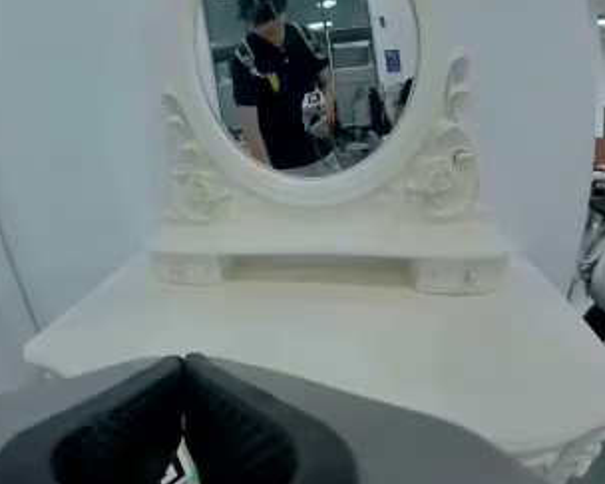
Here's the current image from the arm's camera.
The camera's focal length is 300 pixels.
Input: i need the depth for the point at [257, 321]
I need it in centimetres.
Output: 54.6cm
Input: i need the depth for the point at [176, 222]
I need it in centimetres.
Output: 73.3cm
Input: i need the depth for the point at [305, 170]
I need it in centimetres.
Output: 66.9cm
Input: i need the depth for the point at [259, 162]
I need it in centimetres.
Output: 66.5cm
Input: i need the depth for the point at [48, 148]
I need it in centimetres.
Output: 67.8cm
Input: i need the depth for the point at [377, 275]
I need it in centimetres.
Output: 66.6cm
